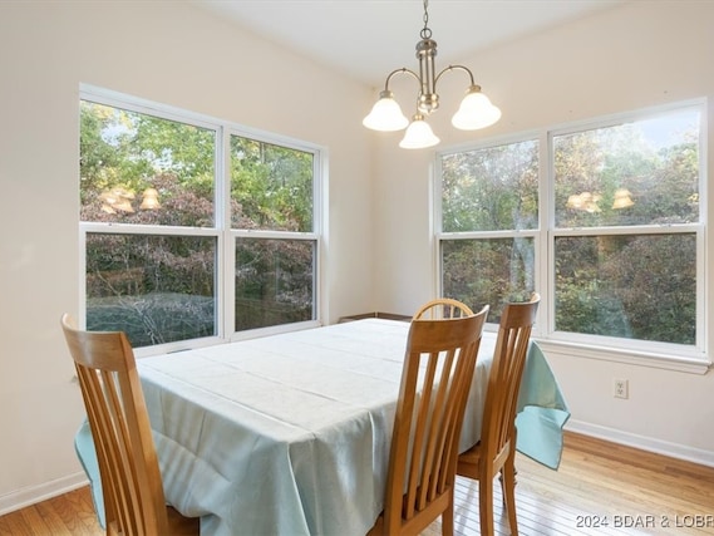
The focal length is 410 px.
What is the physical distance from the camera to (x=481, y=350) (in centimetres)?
167

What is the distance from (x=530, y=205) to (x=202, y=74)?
2339 mm

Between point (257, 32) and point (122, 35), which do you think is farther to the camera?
point (257, 32)

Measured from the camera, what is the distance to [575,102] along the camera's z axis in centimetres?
269

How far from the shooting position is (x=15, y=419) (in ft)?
6.17

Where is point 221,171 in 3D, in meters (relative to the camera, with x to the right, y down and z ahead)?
(-0.89, -0.64, 2.71)

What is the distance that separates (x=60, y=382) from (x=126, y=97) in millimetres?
1525

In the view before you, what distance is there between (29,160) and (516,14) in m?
2.84

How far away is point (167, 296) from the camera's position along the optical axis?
2.47m

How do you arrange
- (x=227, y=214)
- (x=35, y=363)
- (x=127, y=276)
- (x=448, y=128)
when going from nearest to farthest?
(x=35, y=363), (x=127, y=276), (x=227, y=214), (x=448, y=128)

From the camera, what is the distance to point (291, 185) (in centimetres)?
319

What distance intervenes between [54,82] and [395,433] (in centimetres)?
225

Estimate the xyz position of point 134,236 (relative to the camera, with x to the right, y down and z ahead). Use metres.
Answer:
(-1.26, -0.18, 2.33)

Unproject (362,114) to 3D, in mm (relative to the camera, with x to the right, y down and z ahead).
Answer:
(43, -1360, 3665)

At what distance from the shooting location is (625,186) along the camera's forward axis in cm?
258

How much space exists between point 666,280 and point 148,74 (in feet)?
10.5

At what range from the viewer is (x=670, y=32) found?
2.37 metres

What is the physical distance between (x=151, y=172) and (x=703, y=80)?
3.13 meters

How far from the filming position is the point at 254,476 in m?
0.87

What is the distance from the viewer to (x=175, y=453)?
43.0 inches

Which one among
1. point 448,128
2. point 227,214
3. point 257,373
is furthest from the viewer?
point 448,128

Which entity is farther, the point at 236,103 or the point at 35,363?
the point at 236,103

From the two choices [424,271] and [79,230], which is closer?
[79,230]
